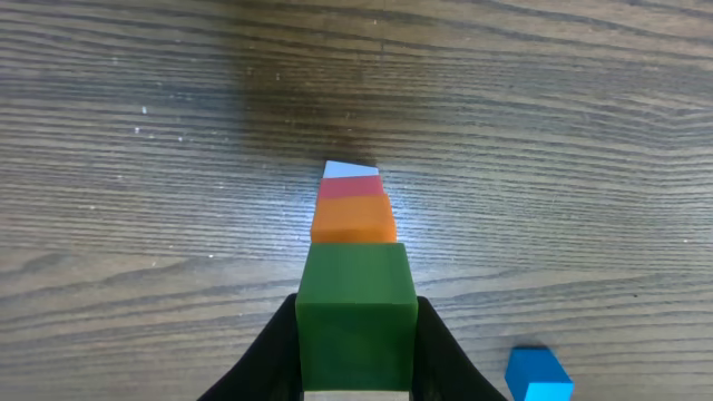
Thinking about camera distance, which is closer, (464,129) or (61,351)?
(464,129)

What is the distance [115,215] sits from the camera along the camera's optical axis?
19.0cm

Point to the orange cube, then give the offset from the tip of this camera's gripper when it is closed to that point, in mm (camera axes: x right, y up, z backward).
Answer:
(353, 218), offset (-1, 26, -13)

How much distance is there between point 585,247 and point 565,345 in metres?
0.069

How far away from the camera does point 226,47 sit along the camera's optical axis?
161mm

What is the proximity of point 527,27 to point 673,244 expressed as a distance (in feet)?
0.485

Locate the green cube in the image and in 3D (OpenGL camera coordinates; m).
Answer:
(357,286), at (0.001, -0.019, -0.084)

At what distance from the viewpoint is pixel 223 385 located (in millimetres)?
62

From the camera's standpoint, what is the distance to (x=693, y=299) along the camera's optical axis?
8.43 inches

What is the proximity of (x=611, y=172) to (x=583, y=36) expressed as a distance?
0.227ft

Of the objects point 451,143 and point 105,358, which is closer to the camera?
point 451,143

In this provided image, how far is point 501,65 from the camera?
165 millimetres

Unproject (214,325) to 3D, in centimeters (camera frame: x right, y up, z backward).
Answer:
(-8.4, -7.2, -21.7)

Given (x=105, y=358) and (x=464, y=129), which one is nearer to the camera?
(x=464, y=129)

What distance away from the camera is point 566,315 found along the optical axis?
217 mm

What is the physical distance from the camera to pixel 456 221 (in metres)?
0.193

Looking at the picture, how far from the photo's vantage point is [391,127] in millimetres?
175

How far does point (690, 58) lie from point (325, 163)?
0.174 m

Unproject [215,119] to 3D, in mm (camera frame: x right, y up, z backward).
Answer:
(-66, 40, -172)
